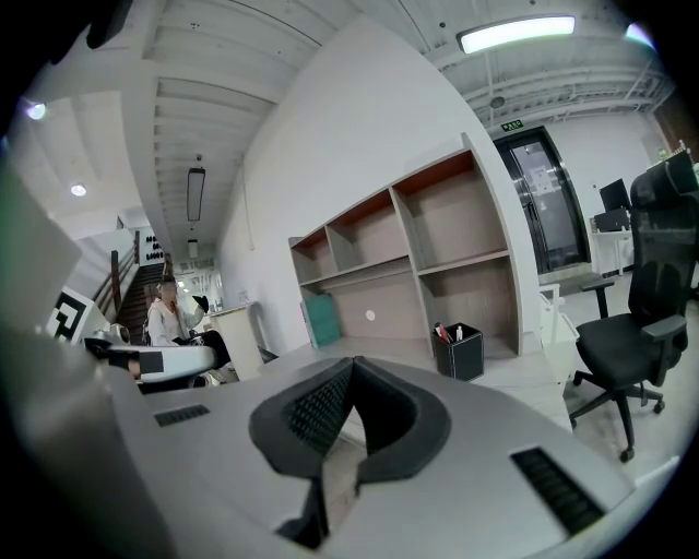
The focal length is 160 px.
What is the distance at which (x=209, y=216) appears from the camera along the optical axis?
242.9 cm

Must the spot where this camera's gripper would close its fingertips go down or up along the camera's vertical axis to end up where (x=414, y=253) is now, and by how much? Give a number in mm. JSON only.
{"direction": "up", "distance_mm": 124}

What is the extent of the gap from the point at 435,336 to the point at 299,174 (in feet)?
3.607

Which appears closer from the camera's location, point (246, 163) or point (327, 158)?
point (327, 158)

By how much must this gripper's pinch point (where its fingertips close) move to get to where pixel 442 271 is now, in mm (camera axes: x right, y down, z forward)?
(307, -75, 411)

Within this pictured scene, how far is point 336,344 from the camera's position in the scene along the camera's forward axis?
0.777 m

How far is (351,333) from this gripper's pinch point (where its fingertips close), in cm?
77.6

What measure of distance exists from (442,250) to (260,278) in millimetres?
1631

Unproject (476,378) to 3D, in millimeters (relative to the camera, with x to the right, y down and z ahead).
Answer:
(288, 236, 299)

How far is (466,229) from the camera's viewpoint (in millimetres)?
446

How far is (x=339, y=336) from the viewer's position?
2.874 feet

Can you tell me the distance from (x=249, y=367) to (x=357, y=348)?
1.250m

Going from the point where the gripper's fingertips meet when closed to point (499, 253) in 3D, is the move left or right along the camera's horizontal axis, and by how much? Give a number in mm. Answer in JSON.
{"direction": "right", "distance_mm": 345}

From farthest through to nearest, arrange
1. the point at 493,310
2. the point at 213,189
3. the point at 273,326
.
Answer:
the point at 213,189 > the point at 273,326 > the point at 493,310

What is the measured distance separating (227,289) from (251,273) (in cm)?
199.4

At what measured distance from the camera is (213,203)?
2.180 metres

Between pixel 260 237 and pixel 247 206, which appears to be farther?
pixel 247 206

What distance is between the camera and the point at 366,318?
76.1 cm

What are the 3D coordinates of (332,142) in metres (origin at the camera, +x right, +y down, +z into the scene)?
(-0.111, -0.700, 0.710)

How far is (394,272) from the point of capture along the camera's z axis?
628 millimetres

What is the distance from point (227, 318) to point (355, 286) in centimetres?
123.6

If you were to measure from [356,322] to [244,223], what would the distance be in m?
1.802

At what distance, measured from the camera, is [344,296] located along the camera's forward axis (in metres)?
0.827

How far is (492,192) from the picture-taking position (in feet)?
0.960

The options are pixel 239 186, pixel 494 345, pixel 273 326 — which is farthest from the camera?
pixel 239 186

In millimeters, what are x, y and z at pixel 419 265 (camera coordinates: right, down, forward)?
(199, -36, 479)

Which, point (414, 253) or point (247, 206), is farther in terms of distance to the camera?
point (247, 206)
